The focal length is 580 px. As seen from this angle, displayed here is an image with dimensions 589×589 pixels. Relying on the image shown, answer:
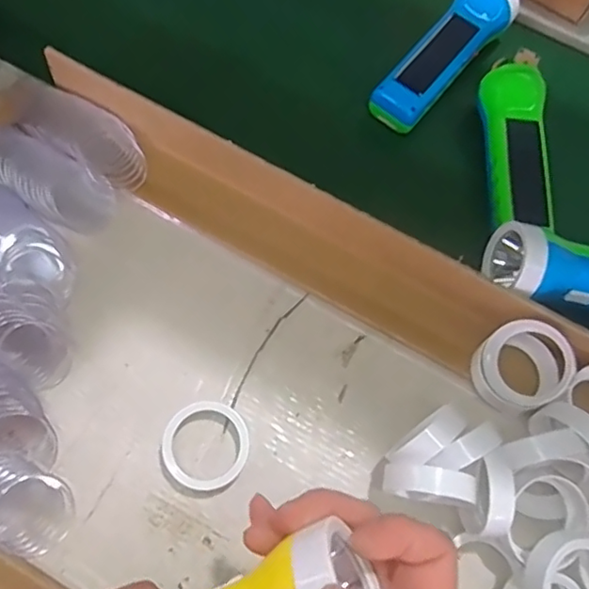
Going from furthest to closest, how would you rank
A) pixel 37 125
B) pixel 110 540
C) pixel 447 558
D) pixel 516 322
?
pixel 37 125
pixel 516 322
pixel 110 540
pixel 447 558

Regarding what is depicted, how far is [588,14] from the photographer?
21.93 inches

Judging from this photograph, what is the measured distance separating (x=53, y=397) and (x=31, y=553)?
0.091 meters

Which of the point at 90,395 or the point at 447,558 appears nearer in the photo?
the point at 447,558

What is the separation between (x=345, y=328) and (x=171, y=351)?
12.1 centimetres

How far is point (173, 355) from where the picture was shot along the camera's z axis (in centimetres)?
39.3

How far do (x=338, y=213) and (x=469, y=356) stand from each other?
0.432 ft

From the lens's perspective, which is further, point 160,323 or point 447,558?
point 160,323

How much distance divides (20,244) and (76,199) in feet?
0.184

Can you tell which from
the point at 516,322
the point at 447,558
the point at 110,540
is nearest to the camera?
the point at 447,558

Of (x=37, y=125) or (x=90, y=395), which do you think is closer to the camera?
(x=90, y=395)

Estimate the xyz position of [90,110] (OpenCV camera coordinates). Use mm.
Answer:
(-151, -137, 425)

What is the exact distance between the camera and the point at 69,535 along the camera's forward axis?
0.344 metres

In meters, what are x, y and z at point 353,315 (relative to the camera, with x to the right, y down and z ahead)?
(0.042, 0.015, 0.412)

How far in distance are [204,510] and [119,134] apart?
0.271m

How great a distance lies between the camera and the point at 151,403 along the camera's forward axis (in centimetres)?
37.8

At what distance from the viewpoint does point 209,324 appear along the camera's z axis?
0.403m

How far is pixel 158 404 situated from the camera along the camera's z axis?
37.8 cm

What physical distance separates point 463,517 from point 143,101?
349 mm

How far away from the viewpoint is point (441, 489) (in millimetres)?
331

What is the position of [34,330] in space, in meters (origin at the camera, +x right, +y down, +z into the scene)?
(-0.169, 0.024, 0.374)

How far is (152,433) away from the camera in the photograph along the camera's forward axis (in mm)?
371

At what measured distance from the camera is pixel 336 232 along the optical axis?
405 mm
